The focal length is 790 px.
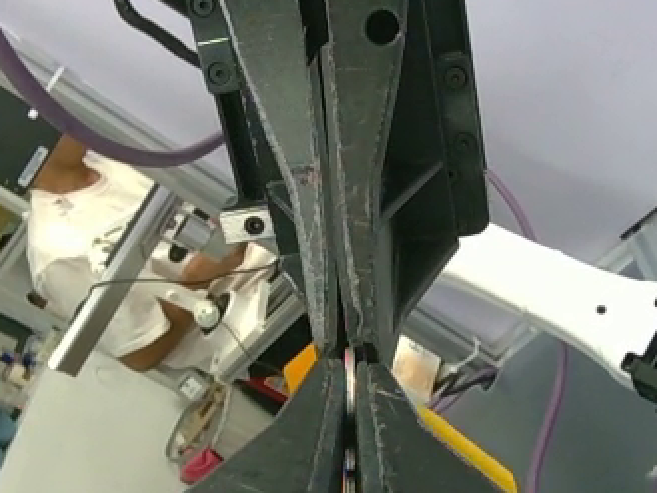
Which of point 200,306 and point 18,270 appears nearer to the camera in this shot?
point 200,306

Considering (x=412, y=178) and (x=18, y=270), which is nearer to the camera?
(x=412, y=178)

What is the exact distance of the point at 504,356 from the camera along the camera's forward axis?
86.8 centimetres

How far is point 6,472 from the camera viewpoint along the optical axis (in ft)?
7.991

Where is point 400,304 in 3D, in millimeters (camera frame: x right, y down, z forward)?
(18, 15, 195)

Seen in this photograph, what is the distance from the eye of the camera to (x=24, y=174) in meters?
0.870

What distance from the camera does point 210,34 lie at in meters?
0.213

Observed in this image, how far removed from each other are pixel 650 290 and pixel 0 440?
96.89 inches

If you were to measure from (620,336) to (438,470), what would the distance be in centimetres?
44.7

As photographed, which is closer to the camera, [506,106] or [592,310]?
[592,310]

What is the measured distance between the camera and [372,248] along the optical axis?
6.64 inches

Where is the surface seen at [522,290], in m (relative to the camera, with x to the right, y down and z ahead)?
(0.134, 0.031, 0.537)

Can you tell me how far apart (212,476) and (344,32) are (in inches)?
4.93

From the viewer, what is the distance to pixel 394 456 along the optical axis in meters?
0.095

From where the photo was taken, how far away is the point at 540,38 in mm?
675

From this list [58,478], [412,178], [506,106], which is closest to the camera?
[412,178]

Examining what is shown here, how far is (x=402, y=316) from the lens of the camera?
0.629 feet

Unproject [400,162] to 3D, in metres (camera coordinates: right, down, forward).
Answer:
(0.019, -0.022, 0.212)

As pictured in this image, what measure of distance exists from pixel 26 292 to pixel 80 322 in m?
2.328

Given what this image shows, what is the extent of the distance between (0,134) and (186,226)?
244mm

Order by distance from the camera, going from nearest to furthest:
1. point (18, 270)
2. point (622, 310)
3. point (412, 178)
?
point (412, 178)
point (622, 310)
point (18, 270)

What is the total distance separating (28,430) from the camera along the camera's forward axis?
2587 millimetres

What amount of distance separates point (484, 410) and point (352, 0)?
720 mm
